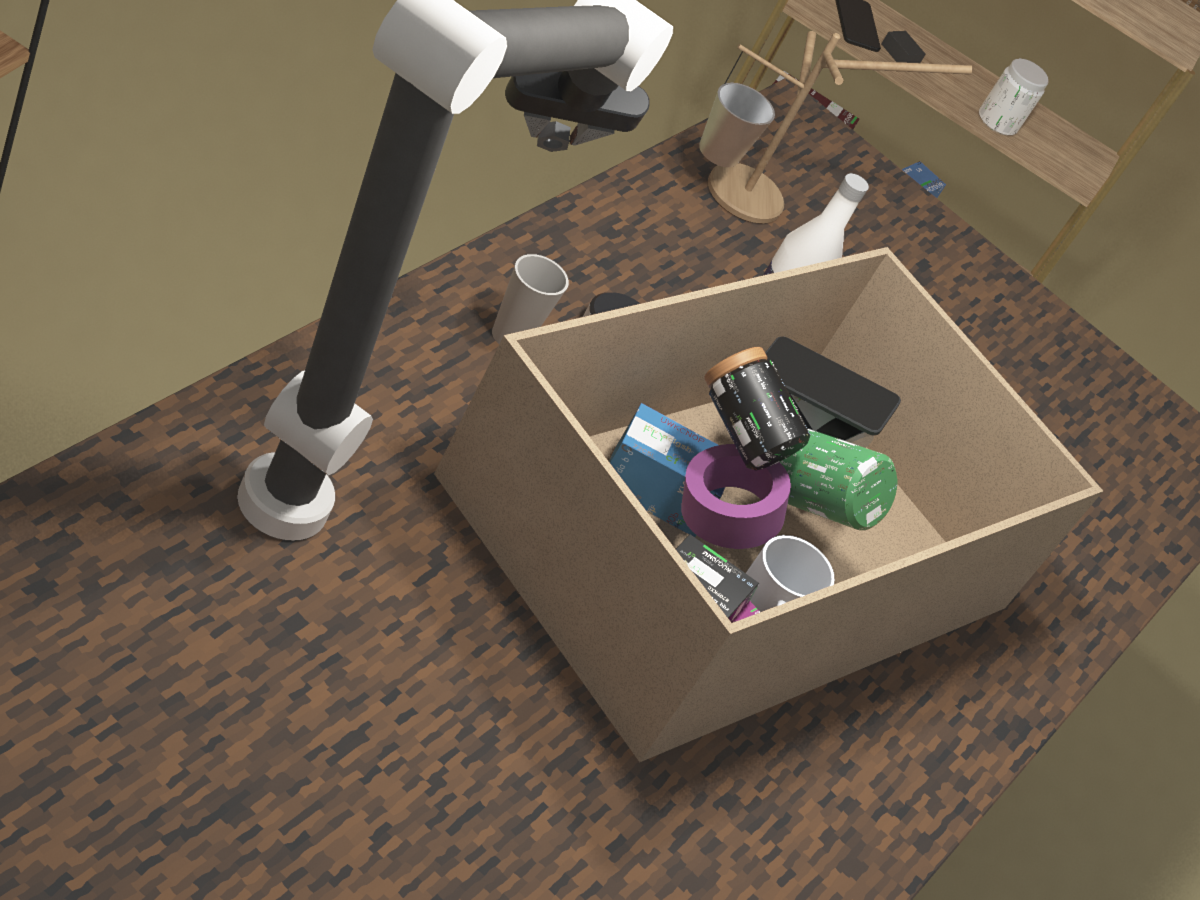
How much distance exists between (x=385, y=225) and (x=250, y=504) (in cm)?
43.7

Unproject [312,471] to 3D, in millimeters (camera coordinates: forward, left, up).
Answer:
(2082, 288, -22)

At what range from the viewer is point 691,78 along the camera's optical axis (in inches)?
171.49

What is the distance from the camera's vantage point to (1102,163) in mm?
3561

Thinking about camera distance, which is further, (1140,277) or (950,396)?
(1140,277)

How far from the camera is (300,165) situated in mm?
3670

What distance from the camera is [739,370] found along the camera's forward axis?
222.1 cm

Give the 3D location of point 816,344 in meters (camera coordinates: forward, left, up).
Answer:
(2.586, -0.269, 0.131)

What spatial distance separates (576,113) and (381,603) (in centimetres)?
53.2

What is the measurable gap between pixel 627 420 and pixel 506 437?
0.989 ft

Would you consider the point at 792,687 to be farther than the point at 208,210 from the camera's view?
No

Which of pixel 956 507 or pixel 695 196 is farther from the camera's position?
pixel 695 196

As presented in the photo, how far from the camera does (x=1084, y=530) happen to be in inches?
104.62

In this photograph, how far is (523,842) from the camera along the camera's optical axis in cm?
199.1

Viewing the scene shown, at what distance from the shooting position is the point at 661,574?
2.02m

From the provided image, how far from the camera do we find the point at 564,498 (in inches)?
83.19

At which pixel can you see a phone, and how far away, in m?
(832, 386), 2.357 m

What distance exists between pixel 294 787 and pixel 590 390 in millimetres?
607
